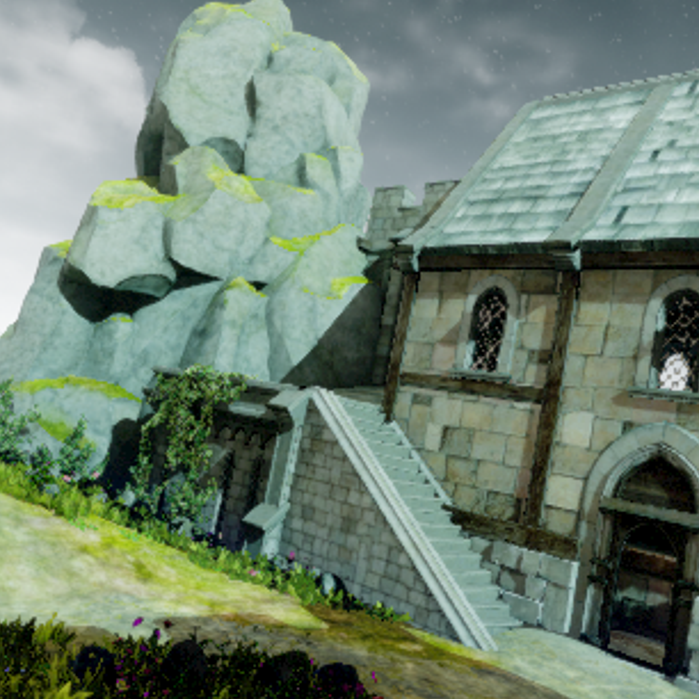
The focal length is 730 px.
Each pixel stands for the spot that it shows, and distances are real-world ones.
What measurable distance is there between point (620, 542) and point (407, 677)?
560cm

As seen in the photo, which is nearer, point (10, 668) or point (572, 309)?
point (10, 668)

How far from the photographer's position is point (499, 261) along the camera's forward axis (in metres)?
16.1

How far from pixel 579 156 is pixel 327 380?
9116mm

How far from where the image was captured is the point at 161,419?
59.7ft

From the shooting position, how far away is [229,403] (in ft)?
55.5

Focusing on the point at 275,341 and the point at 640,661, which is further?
the point at 275,341

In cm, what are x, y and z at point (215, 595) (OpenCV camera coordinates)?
(-221, 400, 1191)

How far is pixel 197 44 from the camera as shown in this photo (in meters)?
26.8

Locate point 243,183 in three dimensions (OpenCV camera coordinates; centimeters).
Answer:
(-344, -531, 2310)

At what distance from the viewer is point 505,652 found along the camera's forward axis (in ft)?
40.2

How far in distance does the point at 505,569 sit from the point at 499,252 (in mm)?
6614

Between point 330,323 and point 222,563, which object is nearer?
point 222,563

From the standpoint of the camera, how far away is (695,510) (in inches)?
504

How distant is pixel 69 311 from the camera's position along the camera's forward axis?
21.2 m

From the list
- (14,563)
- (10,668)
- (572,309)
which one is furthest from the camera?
(572,309)

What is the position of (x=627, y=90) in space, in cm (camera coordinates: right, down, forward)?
(726, -686, 1954)

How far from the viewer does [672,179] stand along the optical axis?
1557 cm

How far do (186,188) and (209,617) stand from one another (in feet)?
50.2

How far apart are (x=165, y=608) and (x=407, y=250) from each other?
9869mm

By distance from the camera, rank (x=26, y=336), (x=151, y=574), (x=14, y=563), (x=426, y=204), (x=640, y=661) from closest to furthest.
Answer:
(x=14, y=563) → (x=151, y=574) → (x=640, y=661) → (x=26, y=336) → (x=426, y=204)

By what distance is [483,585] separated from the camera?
14.1m

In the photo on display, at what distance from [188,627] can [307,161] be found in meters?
18.6
